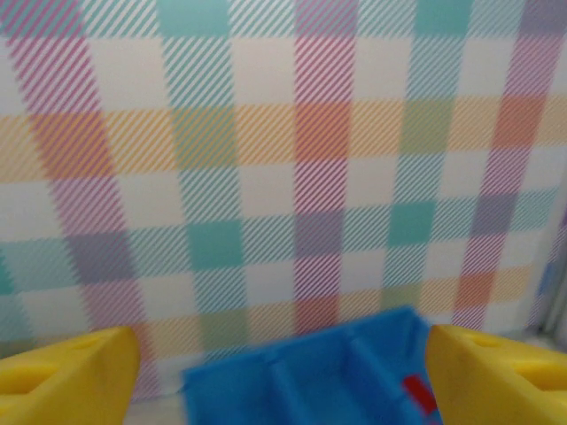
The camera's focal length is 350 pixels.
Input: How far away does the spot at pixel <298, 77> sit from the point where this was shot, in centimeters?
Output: 48.9 centimeters
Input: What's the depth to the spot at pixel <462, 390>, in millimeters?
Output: 76 millimeters
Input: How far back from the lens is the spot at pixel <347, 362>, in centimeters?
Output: 63.7 centimeters
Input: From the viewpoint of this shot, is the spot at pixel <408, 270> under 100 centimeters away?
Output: yes
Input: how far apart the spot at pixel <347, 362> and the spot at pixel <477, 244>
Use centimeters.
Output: 34.6 centimeters
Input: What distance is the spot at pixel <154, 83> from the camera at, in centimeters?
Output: 45.6 centimeters
